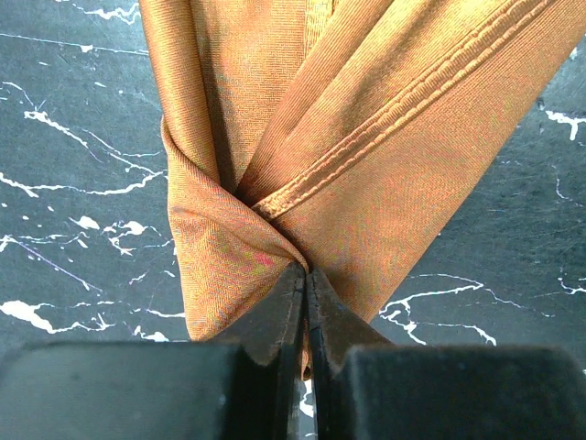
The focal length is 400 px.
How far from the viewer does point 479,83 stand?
0.113 m

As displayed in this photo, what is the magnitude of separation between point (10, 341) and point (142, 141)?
14.0cm

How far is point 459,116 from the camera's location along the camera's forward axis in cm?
11.7

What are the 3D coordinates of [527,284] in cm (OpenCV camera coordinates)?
(8.6, 2.4, 13.9)

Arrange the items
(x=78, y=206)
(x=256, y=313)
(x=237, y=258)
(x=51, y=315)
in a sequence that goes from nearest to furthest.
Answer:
1. (x=256, y=313)
2. (x=237, y=258)
3. (x=78, y=206)
4. (x=51, y=315)

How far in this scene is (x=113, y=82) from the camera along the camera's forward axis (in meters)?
0.147

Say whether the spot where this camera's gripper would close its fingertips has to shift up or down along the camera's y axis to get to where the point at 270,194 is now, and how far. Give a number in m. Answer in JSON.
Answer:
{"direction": "up", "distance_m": 0.028}

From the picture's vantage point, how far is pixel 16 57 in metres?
0.151

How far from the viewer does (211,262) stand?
0.137 metres

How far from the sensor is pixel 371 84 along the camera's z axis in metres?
0.119

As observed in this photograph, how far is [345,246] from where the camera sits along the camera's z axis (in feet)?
0.455

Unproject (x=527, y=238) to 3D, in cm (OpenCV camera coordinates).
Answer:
(8.2, 0.7, 13.4)

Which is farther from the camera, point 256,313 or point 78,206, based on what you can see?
point 78,206

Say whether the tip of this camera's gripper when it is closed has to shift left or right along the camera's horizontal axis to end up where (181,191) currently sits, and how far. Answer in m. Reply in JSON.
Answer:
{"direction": "left", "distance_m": 0.041}

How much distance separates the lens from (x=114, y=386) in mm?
32

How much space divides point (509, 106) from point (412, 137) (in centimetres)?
3.0

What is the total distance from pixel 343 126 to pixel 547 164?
6.8 centimetres

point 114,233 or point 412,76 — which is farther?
point 114,233

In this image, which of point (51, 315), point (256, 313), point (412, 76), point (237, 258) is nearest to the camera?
point (256, 313)

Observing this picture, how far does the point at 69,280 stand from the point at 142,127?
0.085 meters

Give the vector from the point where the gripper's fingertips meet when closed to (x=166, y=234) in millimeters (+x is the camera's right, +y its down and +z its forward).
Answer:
(-57, -13, 16)

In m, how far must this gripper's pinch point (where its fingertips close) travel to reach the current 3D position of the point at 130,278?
0.081

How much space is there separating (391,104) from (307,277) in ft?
0.196

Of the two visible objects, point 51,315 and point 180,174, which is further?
point 51,315

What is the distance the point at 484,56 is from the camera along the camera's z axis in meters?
0.110

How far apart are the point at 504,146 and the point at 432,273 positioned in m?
0.051

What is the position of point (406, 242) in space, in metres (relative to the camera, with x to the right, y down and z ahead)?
(0.040, 0.008, 0.138)
